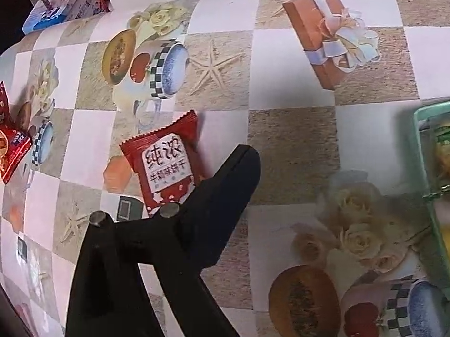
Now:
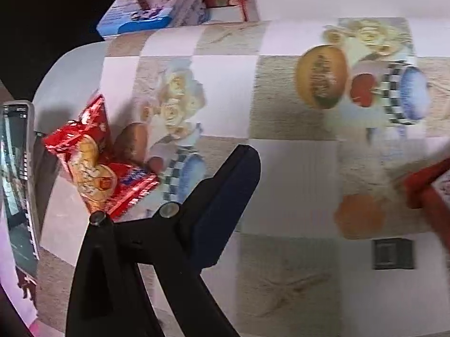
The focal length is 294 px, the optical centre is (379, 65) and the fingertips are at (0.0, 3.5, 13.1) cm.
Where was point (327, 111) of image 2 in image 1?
[115, 86]
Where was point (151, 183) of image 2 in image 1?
[28, 144]
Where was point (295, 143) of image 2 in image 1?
[94, 112]
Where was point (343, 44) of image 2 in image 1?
[137, 28]
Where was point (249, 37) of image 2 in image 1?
[88, 28]
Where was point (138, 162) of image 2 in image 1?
[24, 130]
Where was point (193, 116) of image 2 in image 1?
[51, 94]
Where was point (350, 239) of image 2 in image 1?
[109, 192]
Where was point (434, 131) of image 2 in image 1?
[182, 106]
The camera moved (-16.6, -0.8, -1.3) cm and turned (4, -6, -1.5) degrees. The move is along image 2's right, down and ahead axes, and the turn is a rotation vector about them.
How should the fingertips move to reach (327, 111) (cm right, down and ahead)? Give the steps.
Same point in image 1: (115, 86)
Lens distortion: too large to triangulate
Depth ≈ 20.4 cm
Right of the camera = (x - centre x) * depth / focal length = (327 - 379) * 20.4 / 294 = -3.6 cm
Down from the camera = (y - centre y) * depth / focal length = (111 - 65) * 20.4 / 294 = 3.2 cm
From the fingertips = (right, down, depth) - fingertips = (-3.6, 3.2, 20.4) - (0.0, 3.5, 13.1) = (-3.6, -0.3, 7.3) cm
Between the fingers? no
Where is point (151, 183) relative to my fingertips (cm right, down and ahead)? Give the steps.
Same point in image 1: (28, 144)
Lens distortion: too large to triangulate
Depth ≈ 15.0 cm
Right of the camera ≈ -16.3 cm
Down from the camera ≈ 8.4 cm
From the fingertips = (right, down, depth) - fingertips = (-16.3, 8.4, 15.0) - (0.0, 3.5, 13.1) = (-16.3, 4.9, 1.9) cm
Between the fingers? no
